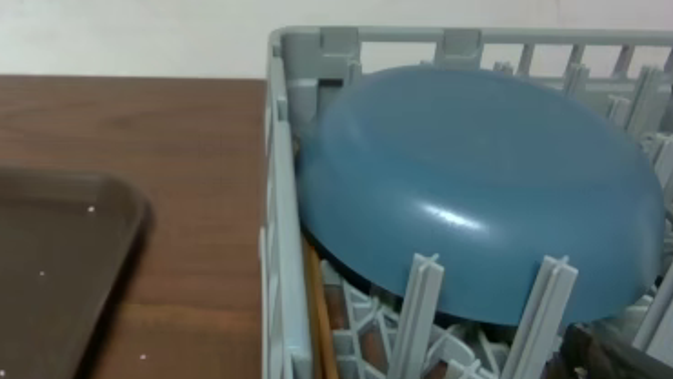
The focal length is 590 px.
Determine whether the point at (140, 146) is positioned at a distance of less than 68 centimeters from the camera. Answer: yes
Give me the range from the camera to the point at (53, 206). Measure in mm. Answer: 391
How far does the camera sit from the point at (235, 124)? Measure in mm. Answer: 528
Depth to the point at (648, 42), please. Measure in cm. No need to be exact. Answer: 49
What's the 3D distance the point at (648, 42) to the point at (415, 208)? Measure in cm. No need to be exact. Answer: 32
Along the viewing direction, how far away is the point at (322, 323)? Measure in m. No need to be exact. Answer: 0.30
